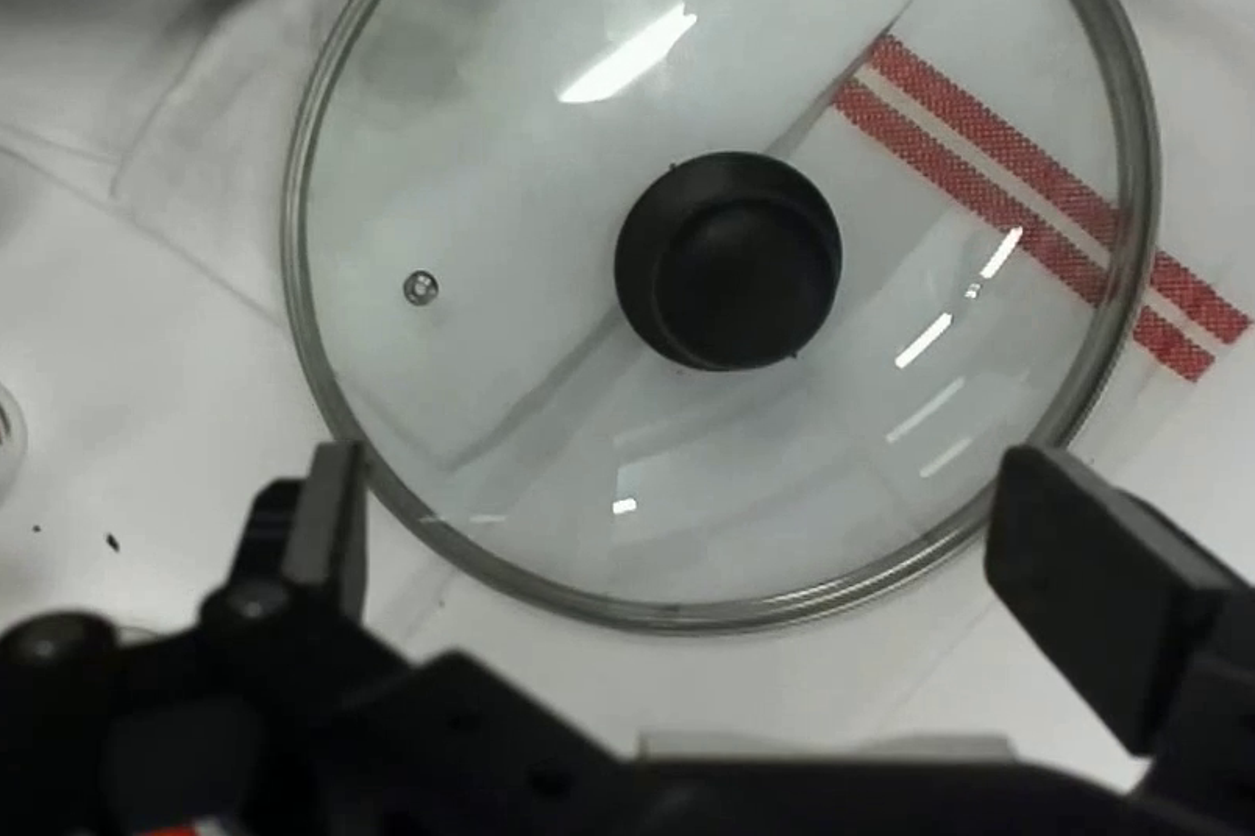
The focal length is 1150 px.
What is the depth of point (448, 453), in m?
0.360
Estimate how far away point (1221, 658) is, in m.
0.102
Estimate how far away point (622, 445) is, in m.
0.356
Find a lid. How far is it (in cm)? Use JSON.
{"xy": [725, 191], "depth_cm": 28.3}
